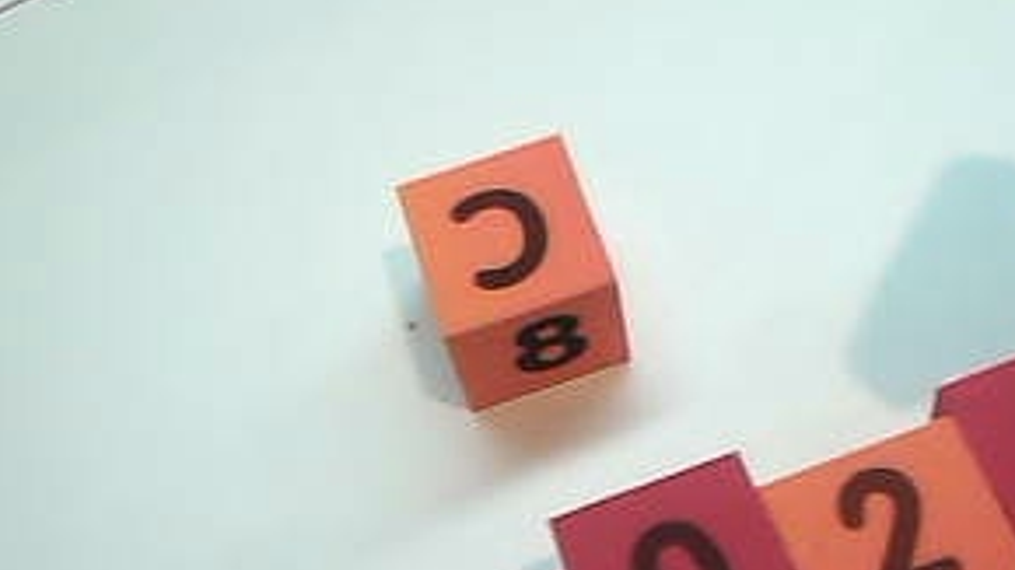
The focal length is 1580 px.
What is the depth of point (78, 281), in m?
0.511
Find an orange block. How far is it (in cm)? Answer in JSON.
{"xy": [519, 274], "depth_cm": 42.8}
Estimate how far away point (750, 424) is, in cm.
44.8
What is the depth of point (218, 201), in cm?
51.9
